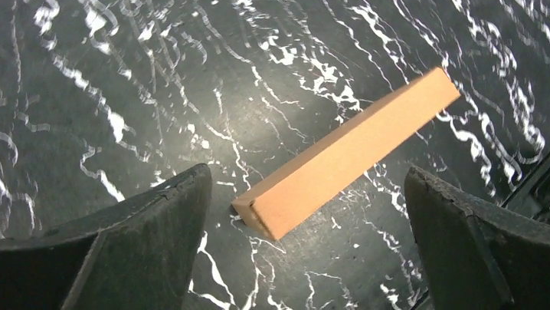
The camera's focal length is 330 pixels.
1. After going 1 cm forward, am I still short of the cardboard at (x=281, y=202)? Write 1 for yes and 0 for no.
1
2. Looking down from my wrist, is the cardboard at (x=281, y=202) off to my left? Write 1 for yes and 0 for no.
1
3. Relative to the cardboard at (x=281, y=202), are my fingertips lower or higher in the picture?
higher
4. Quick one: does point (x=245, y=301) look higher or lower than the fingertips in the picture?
lower
